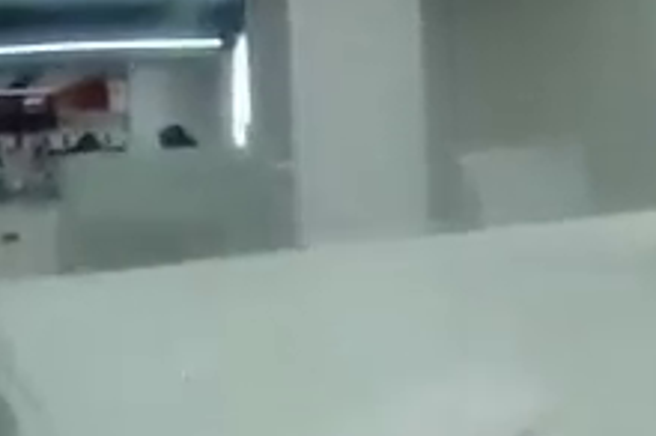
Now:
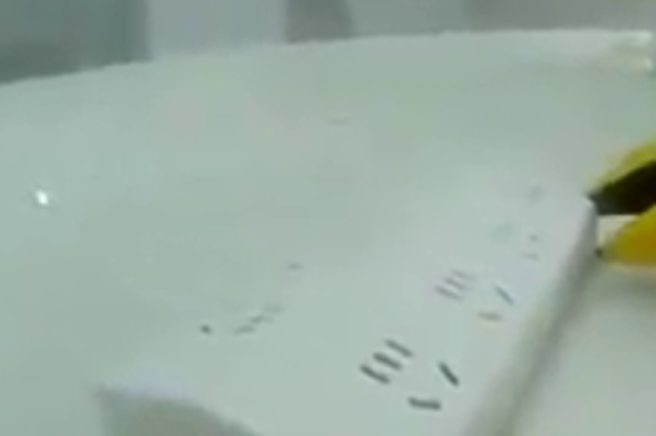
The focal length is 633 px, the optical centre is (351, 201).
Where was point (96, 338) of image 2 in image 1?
[183, 347]
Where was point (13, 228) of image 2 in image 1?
[152, 307]
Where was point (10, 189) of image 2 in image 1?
[154, 291]
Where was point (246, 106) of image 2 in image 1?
[316, 256]
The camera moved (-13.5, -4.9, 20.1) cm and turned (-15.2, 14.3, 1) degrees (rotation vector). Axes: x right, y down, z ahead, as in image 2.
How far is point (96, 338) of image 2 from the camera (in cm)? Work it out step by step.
In image 1: (183, 347)
Lens distortion: too large to triangulate
Depth by eye ≈ 19.0 cm
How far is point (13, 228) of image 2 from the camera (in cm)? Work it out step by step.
In image 1: (152, 307)
Lens distortion: too large to triangulate
Depth by eye ≈ 26.2 cm
